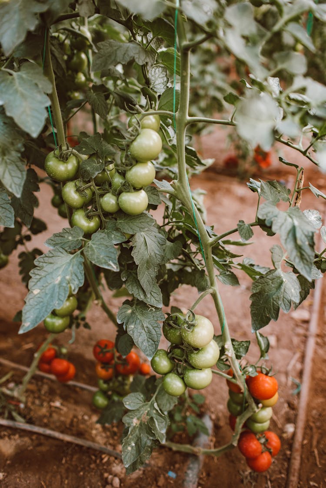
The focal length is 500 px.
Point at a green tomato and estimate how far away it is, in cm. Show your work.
Pixel: (61, 167)
Edge pixels: (44, 164), (78, 170)
Size in the image = √((78 − 44)² + (170 − 164)²) = 35 px
True size ≈ 6.2 cm
Depth = focal length × true size ÷ size in the image = 500 × 6.2 ÷ 35 = 88.6 cm
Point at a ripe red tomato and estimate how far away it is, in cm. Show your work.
Pixel: (262, 386)
Edge pixels: (247, 385), (277, 387)
Size in the image = √((277 − 247)² + (387 − 385)²) = 30 px
True size ≈ 6.5 cm
Depth = focal length × true size ÷ size in the image = 500 × 6.5 ÷ 30 = 108.3 cm
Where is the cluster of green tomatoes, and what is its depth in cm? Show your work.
Pixel: (107, 180)
Edge pixels: (58, 209), (161, 148)
Size in the image = √((161 − 58)² + (209 − 148)²) = 120 px
True size ≈ 21.7 cm
Depth = focal length × true size ÷ size in the image = 500 × 21.7 ÷ 120 = 90.4 cm
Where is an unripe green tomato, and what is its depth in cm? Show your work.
Pixel: (199, 332)
Edge pixels: (186, 343), (211, 321)
Size in the image = √((211 − 186)² + (343 − 321)²) = 33 px
True size ≈ 6.0 cm
Depth = focal length × true size ÷ size in the image = 500 × 6.0 ÷ 33 = 90.9 cm
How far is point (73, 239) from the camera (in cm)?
90.0
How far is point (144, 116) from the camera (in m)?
0.85
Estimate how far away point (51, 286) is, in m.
0.84
